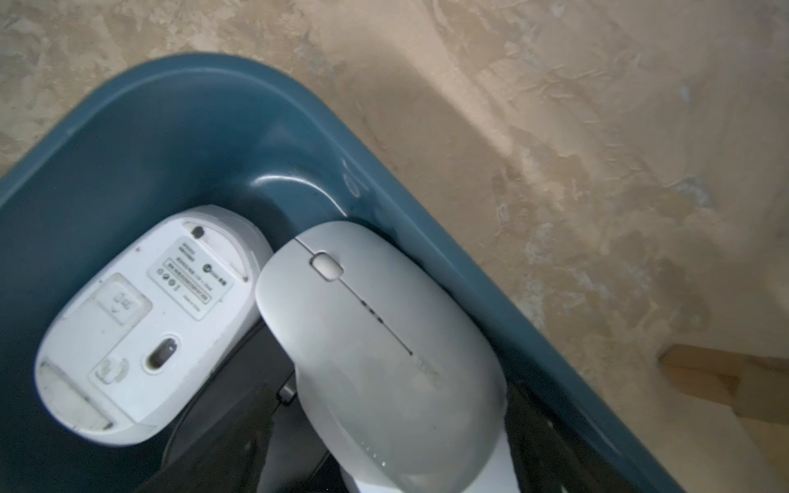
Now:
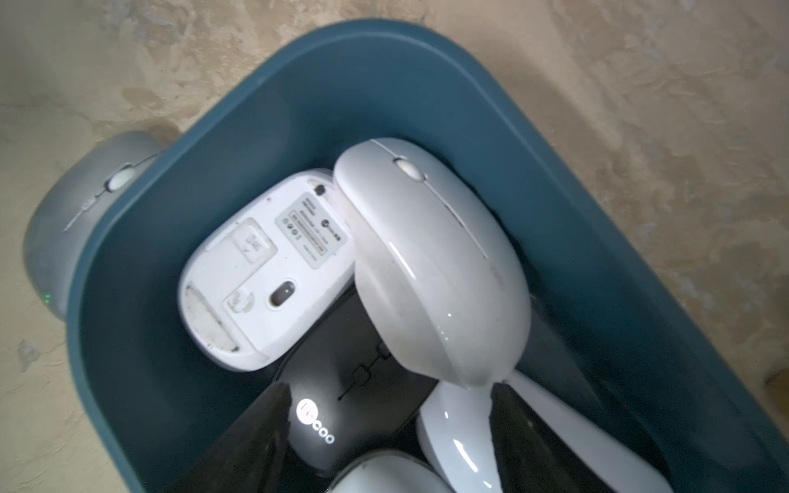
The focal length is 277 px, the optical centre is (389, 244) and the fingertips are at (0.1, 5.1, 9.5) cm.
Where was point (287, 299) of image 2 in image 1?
[169, 358]
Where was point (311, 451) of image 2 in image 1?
out of view
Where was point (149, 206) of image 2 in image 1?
out of view
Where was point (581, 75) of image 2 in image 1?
[468, 84]
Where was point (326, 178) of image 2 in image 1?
[206, 218]
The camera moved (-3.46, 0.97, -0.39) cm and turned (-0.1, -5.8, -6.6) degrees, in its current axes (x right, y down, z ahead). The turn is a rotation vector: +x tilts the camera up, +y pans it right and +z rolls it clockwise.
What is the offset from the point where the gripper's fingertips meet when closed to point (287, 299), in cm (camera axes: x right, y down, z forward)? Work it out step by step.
Match in image 1: (169, 358)
Lens distortion: small
With the camera's turn undone = (169, 358) rotated by (0.1, 5.8, 6.6) degrees = (201, 327)
Shift in x = 201 − 287 = -86 px
Pixels from centre = 201 − 389 = -188 px
Depth = (focal length × move right − pixels from centre × move ahead) ÷ shift = (277 × (-3.46) − (-188) × (-0.39)) ÷ (-86) = (-958.42 − 73.32) ÷ (-86) = -1031.74 ÷ (-86) = 12.0 cm
Right of the camera ≈ -4.4 cm
Down from the camera ≈ 2.2 cm
From the fingertips = (right, down, depth) − fingertips = (-4.4, 2.2, 12.0) − (0.1, 5.1, 9.5) = (-4.5, -2.9, 2.5) cm
Between the fingers? no
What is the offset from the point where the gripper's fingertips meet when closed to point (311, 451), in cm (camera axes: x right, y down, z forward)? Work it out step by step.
Match in image 1: out of view, so can't triangulate
Estimated depth ≈ 11.8 cm
Right of the camera ≈ -3.3 cm
Down from the camera ≈ 8.2 cm
From the fingertips = (right, down, depth) − fingertips = (-3.3, 8.2, 11.8) − (0.1, 5.1, 9.5) = (-3.4, 3.1, 2.3) cm
Between the fingers? no
